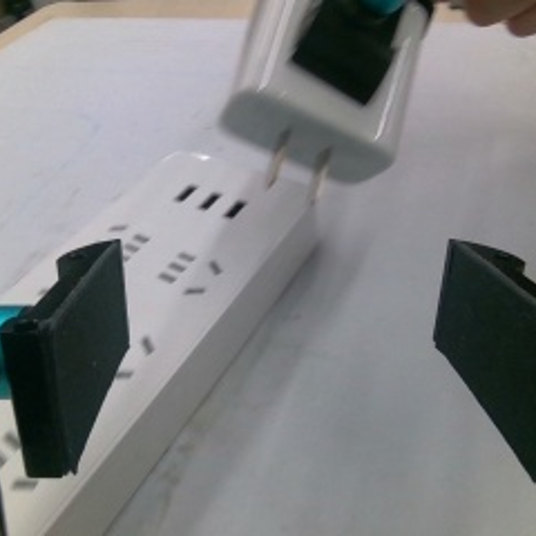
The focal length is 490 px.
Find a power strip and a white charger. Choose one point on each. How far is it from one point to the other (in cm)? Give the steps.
Power strip: pixel (217, 233), depth ≈ 21.0 cm
White charger: pixel (316, 106), depth ≈ 11.9 cm
Difference across the image ≈ 3.7 cm
Depth difference = 21.0 - 11.9 = 9.1 cm
Straight-line distance = √(difference across the image² + depth difference²) = √(3.7² + 9.1²) = 9.8 cm
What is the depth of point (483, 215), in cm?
24.3
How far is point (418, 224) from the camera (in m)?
0.243
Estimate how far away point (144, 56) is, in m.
0.437
